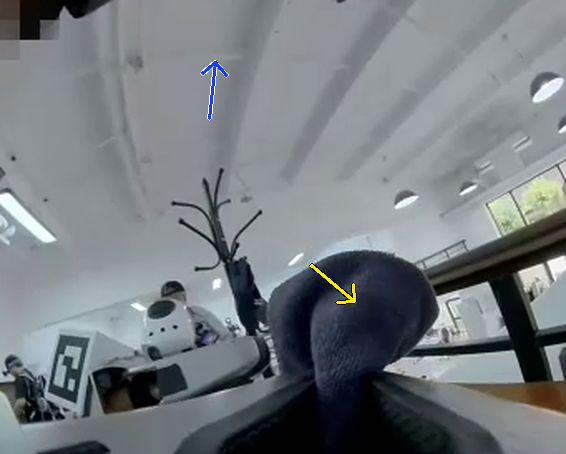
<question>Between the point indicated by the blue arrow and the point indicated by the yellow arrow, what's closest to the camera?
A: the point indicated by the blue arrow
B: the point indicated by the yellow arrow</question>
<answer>B</answer>
